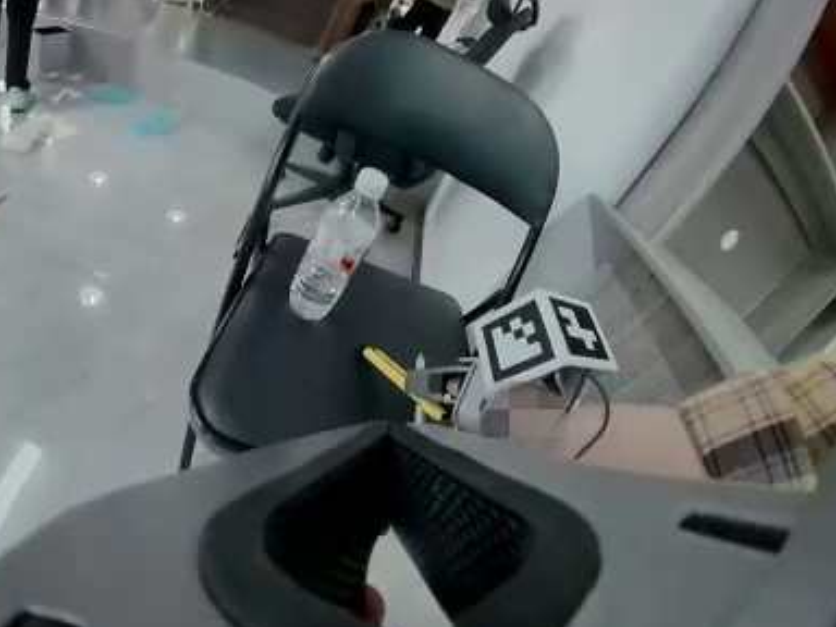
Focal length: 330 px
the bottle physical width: 6.3 centimeters.
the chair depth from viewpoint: 37.7 centimeters.
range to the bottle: 37.0 centimeters.
